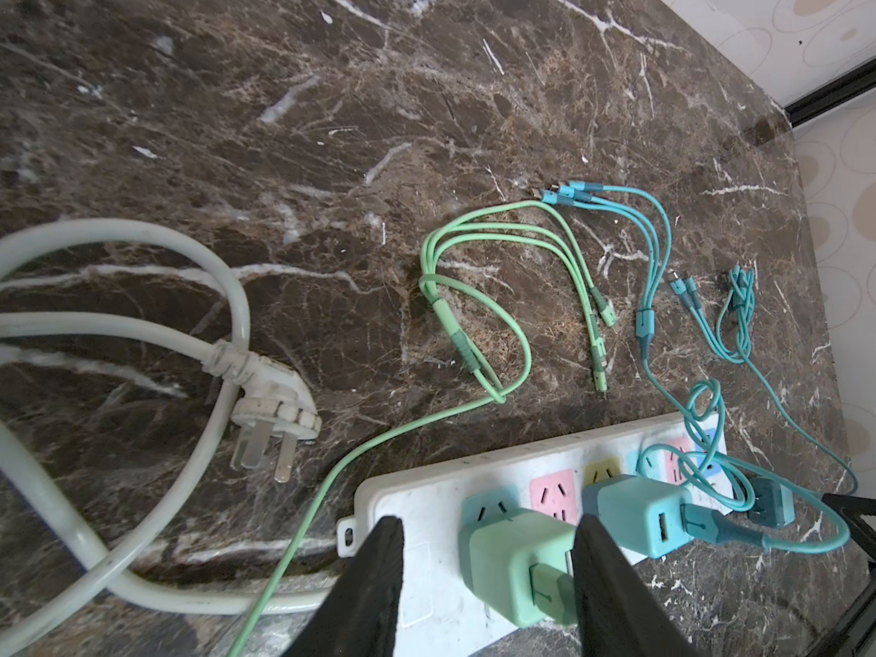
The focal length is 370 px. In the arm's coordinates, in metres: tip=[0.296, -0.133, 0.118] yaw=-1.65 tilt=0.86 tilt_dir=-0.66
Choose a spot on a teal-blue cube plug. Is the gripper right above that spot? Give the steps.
Teal-blue cube plug: at (635, 505)
Where the gripper would land: (388, 486)
Offset right in the picture ~ 0.117 m
Offset up in the picture ~ -0.014 m
Picture right, in the arm's axes = (cos(yaw), sin(yaw)) = (cos(-1.65), sin(-1.65)) = (-0.079, -0.997)
Picture up, in the arm's axes = (-sin(yaw), cos(yaw)) = (0.997, -0.079)
Move = offset right * picture right + offset up * picture up = 0.117 * (-0.079, -0.997) + (-0.014) * (0.997, -0.079) = (-0.023, -0.116) m
Goal = tip + move = (0.296, -0.133) + (-0.023, -0.116) = (0.273, -0.249) m
Distance to move = sqrt((-0.023)**2 + (-0.116)**2) = 0.118 m
Lined up (within 0.02 m)? 0.118 >= 0.02, so no
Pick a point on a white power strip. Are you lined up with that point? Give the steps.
White power strip: at (445, 623)
Where the gripper would land: (388, 486)
Offset right in the picture ~ 0.030 m
Offset up in the picture ~ -0.058 m
Picture right, in the arm's axes = (cos(yaw), sin(yaw)) = (cos(-1.65), sin(-1.65)) = (-0.079, -0.997)
Picture up, in the arm's axes = (-sin(yaw), cos(yaw)) = (0.997, -0.079)
Move = offset right * picture right + offset up * picture up = 0.030 * (-0.079, -0.997) + (-0.058) * (0.997, -0.079) = (-0.060, -0.025) m
Goal = tip + move = (0.296, -0.133) + (-0.060, -0.025) = (0.236, -0.158) m
Distance to move = sqrt((-0.060)**2 + (-0.025)**2) = 0.065 m
Lined up (within 0.02 m)? 0.065 >= 0.02, so no
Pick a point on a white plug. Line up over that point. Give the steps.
White plug: at (274, 409)
Where the gripper would land: (388, 486)
Offset right in the picture ~ -0.048 m
Offset up in the picture ~ 0.030 m
Picture right, in the arm's axes = (cos(yaw), sin(yaw)) = (cos(-1.65), sin(-1.65)) = (-0.079, -0.997)
Picture up, in the arm's axes = (-sin(yaw), cos(yaw)) = (0.997, -0.079)
Move = offset right * picture right + offset up * picture up = -0.048 * (-0.079, -0.997) + 0.030 * (0.997, -0.079) = (0.034, 0.045) m
Goal = tip + move = (0.296, -0.133) + (0.034, 0.045) = (0.330, -0.088) m
Distance to move = sqrt(0.034**2 + 0.045**2) = 0.056 m
Lined up before moving (within 0.02 m)? 0.056 >= 0.02, so no
